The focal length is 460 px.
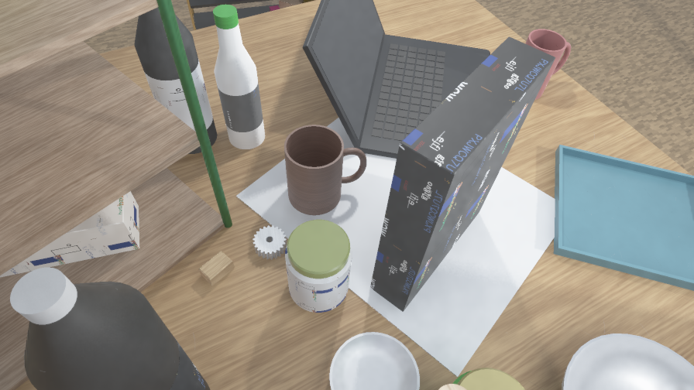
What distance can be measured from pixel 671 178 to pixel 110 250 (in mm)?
871

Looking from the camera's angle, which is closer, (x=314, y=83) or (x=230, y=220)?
(x=230, y=220)

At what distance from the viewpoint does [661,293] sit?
63.8 cm

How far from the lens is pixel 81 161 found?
0.496 metres

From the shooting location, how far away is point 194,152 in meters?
0.745

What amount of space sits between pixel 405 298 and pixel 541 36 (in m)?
0.561

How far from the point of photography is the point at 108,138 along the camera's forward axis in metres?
0.518

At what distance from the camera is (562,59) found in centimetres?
85.9

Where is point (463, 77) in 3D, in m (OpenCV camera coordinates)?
(0.222, -0.224, 0.876)

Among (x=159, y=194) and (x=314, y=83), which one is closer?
(x=159, y=194)

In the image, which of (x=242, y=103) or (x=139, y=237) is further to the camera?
(x=242, y=103)

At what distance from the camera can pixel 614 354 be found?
0.558 metres

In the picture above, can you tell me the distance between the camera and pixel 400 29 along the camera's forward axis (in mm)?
984

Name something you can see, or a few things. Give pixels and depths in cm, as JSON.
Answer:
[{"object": "box", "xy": [453, 167], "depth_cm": 37.8}, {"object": "jar", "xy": [318, 265], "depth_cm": 51.4}, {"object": "mug", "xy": [321, 181], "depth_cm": 62.2}, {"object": "gear", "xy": [269, 242], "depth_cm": 63.6}]

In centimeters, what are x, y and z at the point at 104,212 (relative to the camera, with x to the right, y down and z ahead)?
(-30.7, 2.2, 58.4)

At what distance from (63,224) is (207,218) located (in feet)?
0.753

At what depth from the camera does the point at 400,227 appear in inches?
18.75

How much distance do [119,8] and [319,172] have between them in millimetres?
303
